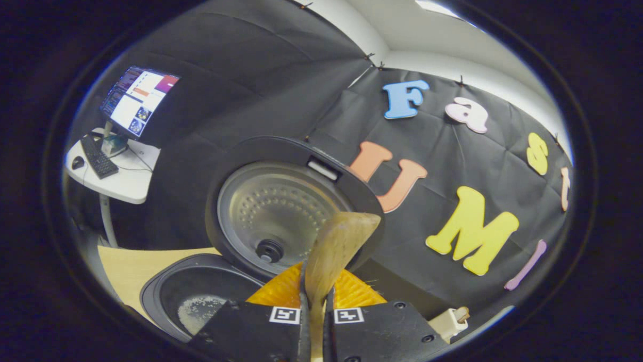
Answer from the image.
Work out how far the point at (247, 304) is from the point at (435, 236).
A) 67.2 cm B) 102.0 cm
A
Checking: how far is the point at (311, 108) from my camera right now?
A) 185.9 cm B) 383.6 cm C) 90.1 cm D) 791.3 cm
C
Report the depth value at the point at (222, 146).
A) 70.1 cm B) 34.0 cm C) 16.5 cm
A
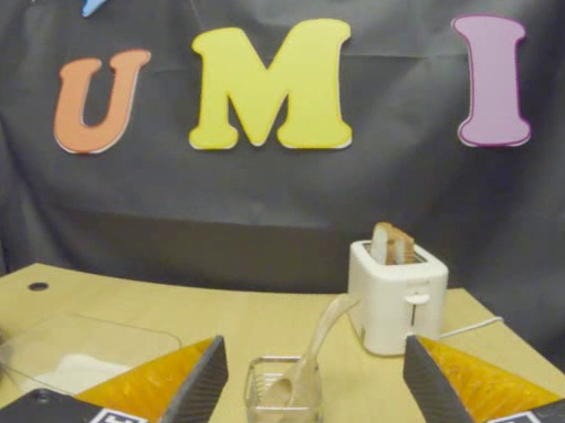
Work out how far the wooden spoon at (307, 366) is from the point at (344, 224).
A) 24.9 cm B) 40.1 cm
B
Checking: how far is the point at (344, 224) from my camera right now?
A) 118.3 cm B) 334.6 cm C) 199.0 cm D) 70.4 cm
D
Report the depth value at the wooden spoon at (307, 366).
A) 34.7 cm B) 10.0 cm C) 5.4 cm D) 18.6 cm
A
